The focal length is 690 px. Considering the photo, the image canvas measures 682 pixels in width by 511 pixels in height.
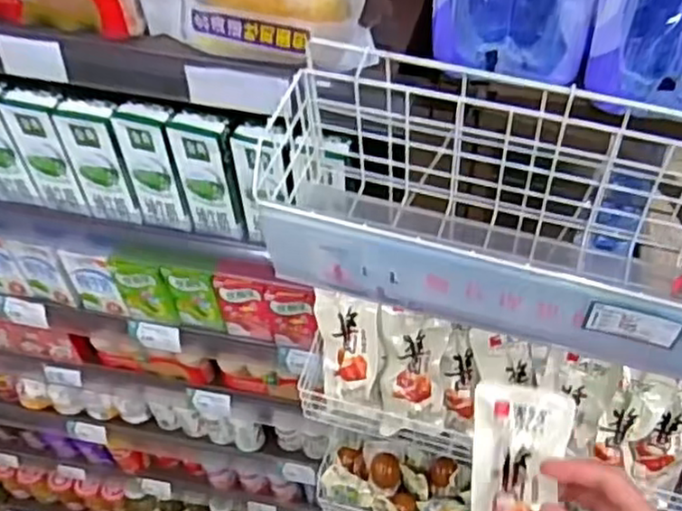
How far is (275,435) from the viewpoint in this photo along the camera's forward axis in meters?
1.195

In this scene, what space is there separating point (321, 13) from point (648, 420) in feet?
1.555

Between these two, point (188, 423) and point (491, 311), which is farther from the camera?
point (188, 423)

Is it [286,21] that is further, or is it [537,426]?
[286,21]

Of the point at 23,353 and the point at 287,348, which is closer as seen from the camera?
the point at 287,348

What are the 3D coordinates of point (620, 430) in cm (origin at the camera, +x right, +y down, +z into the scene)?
(27.1, 16.9, 63.0)

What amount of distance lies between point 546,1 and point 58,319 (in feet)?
2.666

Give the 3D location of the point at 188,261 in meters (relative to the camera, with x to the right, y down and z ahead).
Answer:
(-0.174, 0.012, 0.850)

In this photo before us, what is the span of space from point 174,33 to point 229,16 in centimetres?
7.7

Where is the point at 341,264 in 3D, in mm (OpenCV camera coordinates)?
(2, 8, 507)

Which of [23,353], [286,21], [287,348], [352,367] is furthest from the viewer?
[23,353]

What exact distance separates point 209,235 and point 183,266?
78mm

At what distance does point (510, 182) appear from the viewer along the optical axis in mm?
538

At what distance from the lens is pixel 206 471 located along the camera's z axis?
1.331m

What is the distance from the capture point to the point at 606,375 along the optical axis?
2.025ft

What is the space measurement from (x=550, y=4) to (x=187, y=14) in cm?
33.7

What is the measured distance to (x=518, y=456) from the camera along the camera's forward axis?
0.492m

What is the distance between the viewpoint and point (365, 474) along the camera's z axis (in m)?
0.875

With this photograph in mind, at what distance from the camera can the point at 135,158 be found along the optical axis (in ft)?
2.470

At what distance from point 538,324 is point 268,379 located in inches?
23.62

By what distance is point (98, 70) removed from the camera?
72.3 cm

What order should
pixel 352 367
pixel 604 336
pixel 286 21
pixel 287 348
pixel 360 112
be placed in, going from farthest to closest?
pixel 287 348 > pixel 352 367 > pixel 286 21 > pixel 360 112 > pixel 604 336

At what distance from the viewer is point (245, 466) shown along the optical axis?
1.302 m
